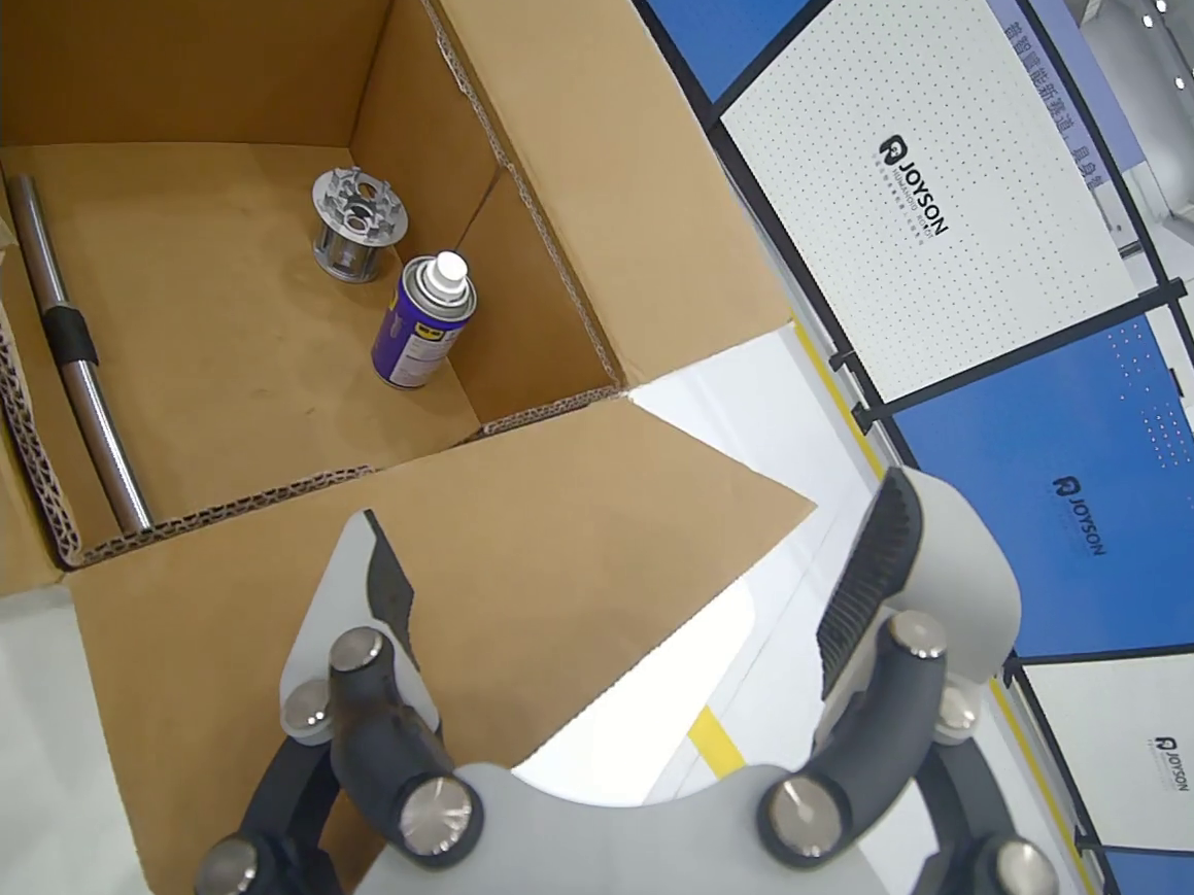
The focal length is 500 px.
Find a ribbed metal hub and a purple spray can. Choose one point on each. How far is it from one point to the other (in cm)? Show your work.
Ribbed metal hub: pixel (356, 218), depth: about 31.7 cm
Purple spray can: pixel (421, 321), depth: about 29.1 cm
Offset across the image: about 9.5 cm
Depth offset = 31.7 - 29.1 = 2.6 cm
Straight-line distance = sqrt(offset across the image^2 + depth offset^2) = sqrt(9.5^2 + 2.6^2) = 9.8 cm
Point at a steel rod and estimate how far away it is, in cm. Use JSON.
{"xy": [83, 376], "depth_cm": 24.1}
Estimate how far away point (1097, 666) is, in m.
2.17
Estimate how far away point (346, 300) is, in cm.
35.3
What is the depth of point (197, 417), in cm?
28.3
